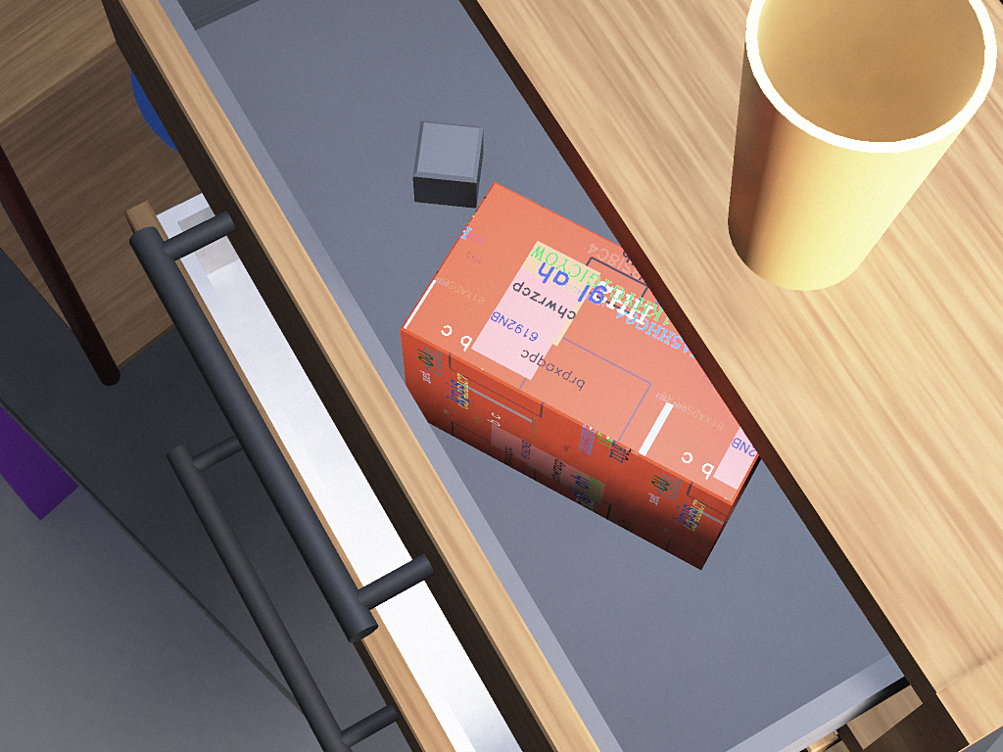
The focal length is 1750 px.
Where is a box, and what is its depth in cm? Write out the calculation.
Location: (575, 377)
Edge pixels: (429, 283), (759, 461)
Size in the image = √((759 - 429)² + (461 - 283)²) = 375 px
Real size ≈ 12.2 cm
Depth = focal length · real size / size in the image = 1750 · 12.2 / 375 = 56.9 cm
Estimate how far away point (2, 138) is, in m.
1.16
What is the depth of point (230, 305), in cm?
88.1
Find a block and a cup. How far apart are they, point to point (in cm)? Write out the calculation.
Block: pixel (448, 164), depth ≈ 65.2 cm
Cup: pixel (855, 91), depth ≈ 52.5 cm
Offset in the image plane ≈ 12.7 cm
Depth offset = 65.2 - 52.5 = 12.7 cm
Total distance = √(offset in the image plane² + depth offset²) = √(12.7² + 12.7²) = 18.0 cm
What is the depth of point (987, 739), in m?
1.03
